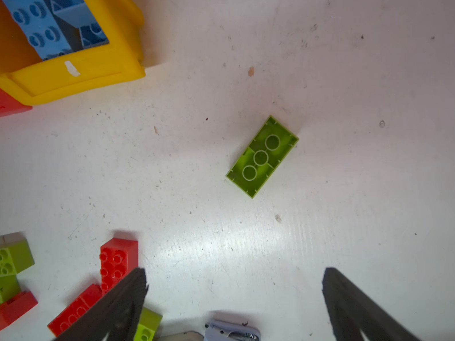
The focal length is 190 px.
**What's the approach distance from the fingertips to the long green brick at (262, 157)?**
Around 3.8 inches forward.

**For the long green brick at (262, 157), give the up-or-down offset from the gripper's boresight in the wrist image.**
0.7 inches up relative to the gripper axis.

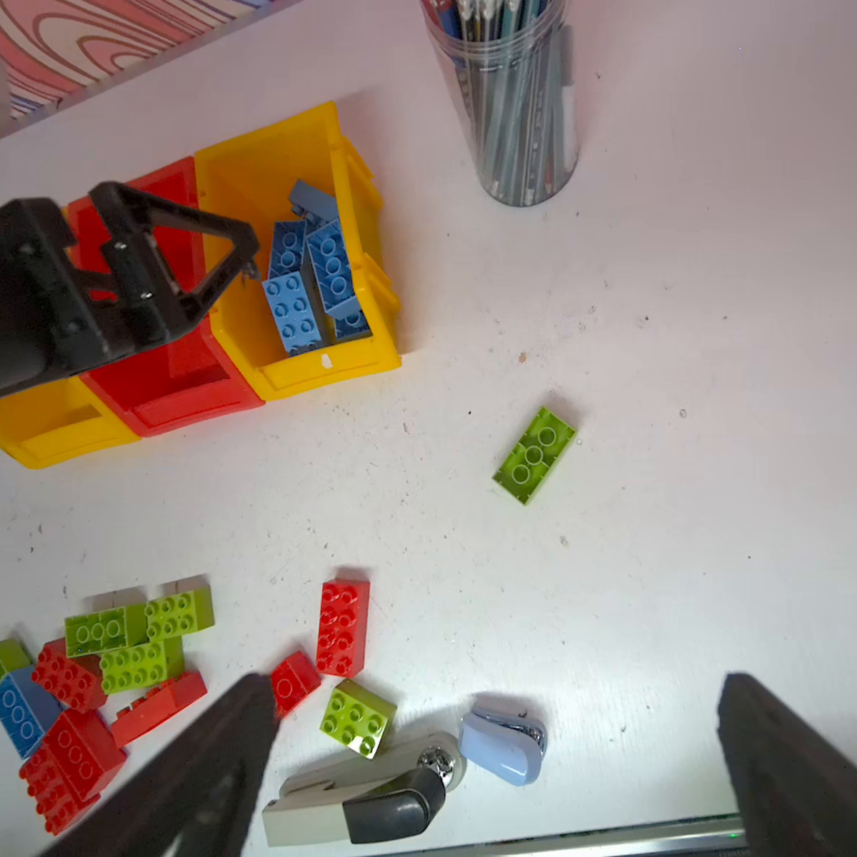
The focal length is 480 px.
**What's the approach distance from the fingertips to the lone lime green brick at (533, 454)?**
Around 9.8 inches forward.

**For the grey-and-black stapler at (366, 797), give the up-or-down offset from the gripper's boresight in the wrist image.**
10.3 inches down relative to the gripper axis.

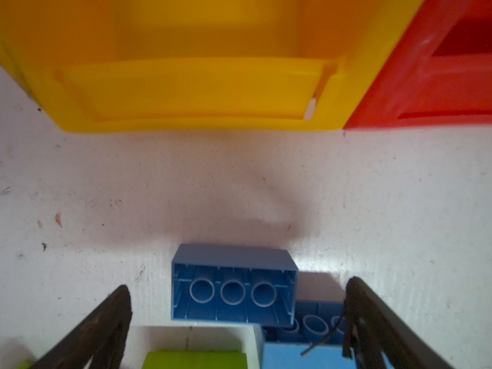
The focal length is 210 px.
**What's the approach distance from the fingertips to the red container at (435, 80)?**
Around 0.6 inches forward.

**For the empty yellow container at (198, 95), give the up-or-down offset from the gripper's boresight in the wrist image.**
3.1 inches up relative to the gripper axis.

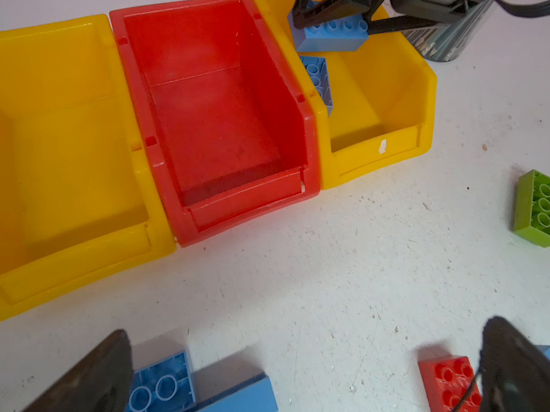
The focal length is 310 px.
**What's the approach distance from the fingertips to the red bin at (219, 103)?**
Around 10.0 inches forward.

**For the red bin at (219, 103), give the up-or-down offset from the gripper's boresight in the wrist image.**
0.2 inches up relative to the gripper axis.

